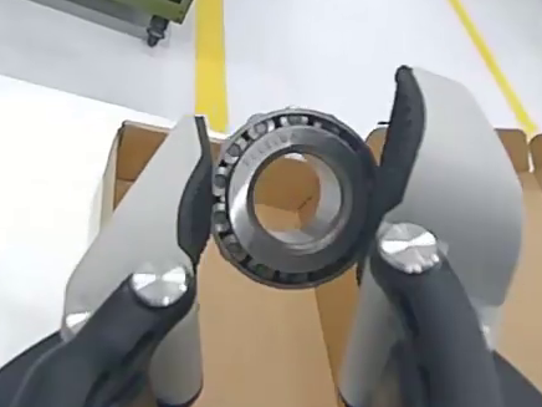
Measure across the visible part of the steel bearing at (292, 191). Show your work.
Physical span ≈ 3.6 cm
Opposite edges: (285, 285), (300, 109)
Span in pixels = √((300 − 285)² + (285 − 109)²) = 177 px
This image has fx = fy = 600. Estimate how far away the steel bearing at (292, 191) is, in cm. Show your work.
Depth = focal length × physical span / span in pixels = 600 × 3.6 / 177 = 12.2 cm
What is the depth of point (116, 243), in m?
0.095
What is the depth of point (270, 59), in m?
1.868
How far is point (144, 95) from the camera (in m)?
1.526
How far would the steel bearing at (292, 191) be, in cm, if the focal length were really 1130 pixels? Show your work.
Depth = focal length × physical span / span in pixels = 1130 × 3.6 / 177 = 23.0 cm
